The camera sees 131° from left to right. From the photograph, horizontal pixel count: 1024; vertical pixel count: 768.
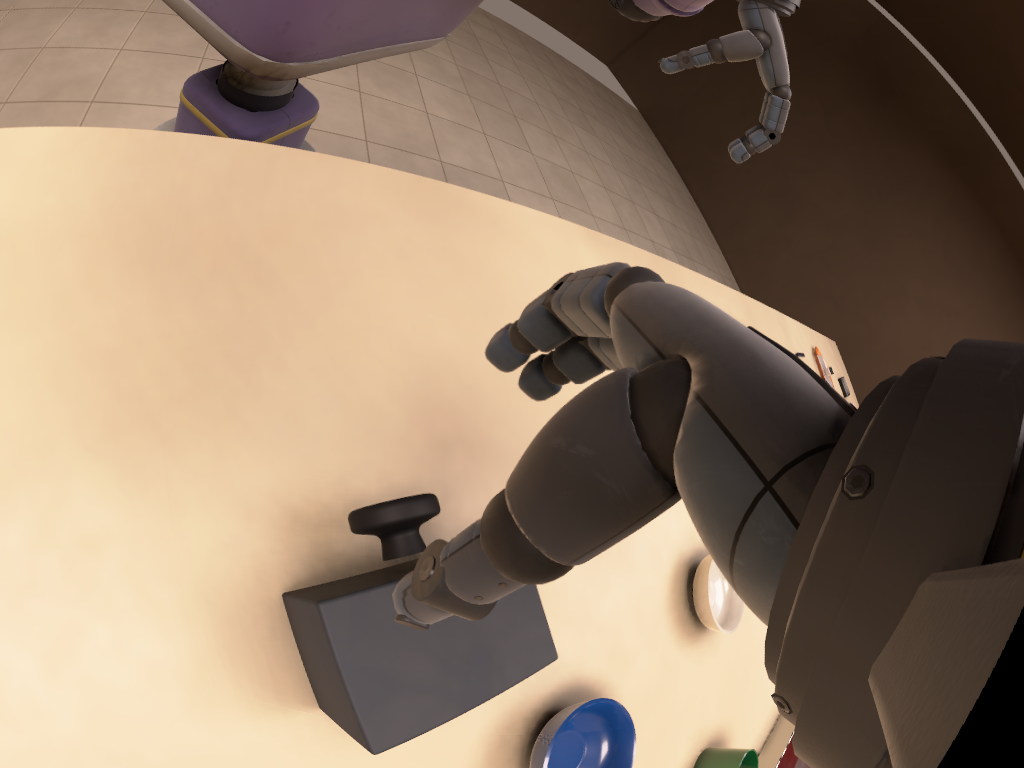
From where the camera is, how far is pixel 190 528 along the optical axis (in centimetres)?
18.1

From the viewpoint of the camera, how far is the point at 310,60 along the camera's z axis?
32.5cm

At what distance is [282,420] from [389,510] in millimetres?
97

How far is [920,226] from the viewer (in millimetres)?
3069

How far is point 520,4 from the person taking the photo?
14.594 feet

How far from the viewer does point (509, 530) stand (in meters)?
0.085

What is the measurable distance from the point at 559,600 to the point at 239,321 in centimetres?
30.1

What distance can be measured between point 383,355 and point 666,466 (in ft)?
0.855

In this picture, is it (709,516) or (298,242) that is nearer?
(709,516)

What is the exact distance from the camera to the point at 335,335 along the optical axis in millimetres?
282

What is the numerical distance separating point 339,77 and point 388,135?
0.461 m

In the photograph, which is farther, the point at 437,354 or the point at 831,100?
the point at 831,100

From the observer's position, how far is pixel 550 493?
0.077 m

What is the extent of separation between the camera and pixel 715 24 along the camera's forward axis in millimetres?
4384

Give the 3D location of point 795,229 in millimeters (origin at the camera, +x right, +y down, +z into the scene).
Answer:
(3232, -1761, 4170)

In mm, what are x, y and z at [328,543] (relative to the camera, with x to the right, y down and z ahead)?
(-104, 91, 228)

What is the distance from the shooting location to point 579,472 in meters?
0.074

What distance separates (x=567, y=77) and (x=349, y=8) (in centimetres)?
479.3

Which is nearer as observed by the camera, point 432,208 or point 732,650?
point 432,208

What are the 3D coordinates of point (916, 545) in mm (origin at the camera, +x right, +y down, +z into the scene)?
(35, 14, 25)

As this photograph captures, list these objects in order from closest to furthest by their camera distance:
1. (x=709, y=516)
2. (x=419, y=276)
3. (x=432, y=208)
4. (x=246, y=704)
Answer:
1. (x=709, y=516)
2. (x=246, y=704)
3. (x=419, y=276)
4. (x=432, y=208)

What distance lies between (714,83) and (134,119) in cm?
625.4

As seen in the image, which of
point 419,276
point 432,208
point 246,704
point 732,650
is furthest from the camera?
point 732,650
